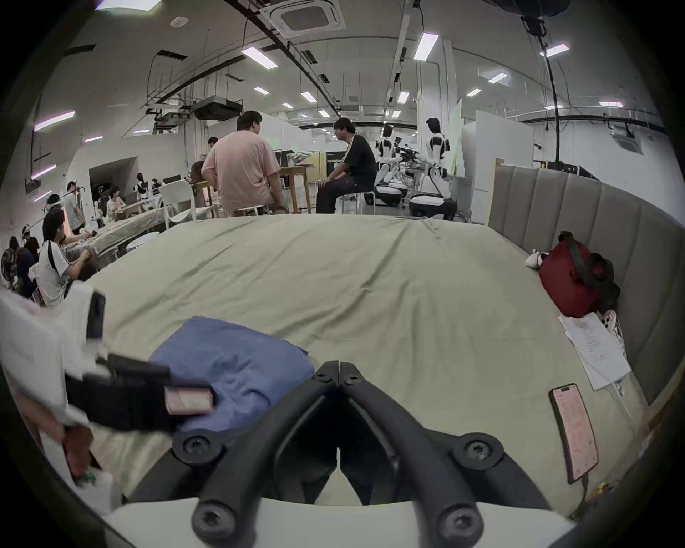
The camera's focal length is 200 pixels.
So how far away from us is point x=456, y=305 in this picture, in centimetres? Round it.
36 centimetres.
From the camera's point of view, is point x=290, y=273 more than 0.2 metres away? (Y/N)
Y.
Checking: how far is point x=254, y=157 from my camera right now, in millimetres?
1284 millimetres.
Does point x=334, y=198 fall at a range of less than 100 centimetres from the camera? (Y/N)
N.
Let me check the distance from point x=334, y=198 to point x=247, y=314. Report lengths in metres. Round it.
1.92 metres.
